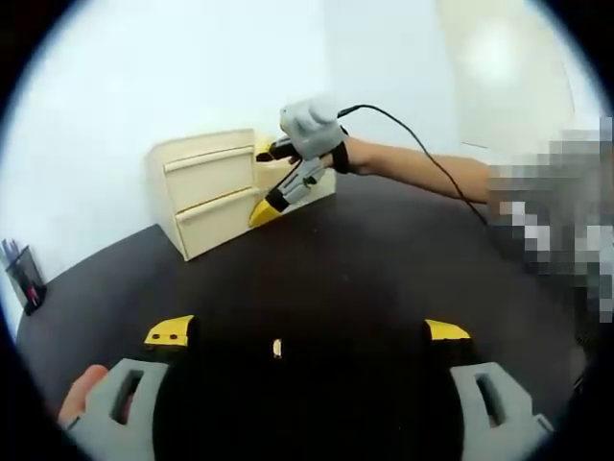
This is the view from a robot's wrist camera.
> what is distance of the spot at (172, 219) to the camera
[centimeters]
20.1
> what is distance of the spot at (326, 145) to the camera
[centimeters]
24.3
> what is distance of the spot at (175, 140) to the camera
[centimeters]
17.0
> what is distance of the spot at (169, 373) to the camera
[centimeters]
4.3
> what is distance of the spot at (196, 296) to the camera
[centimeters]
16.6
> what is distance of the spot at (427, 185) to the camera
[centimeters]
28.5
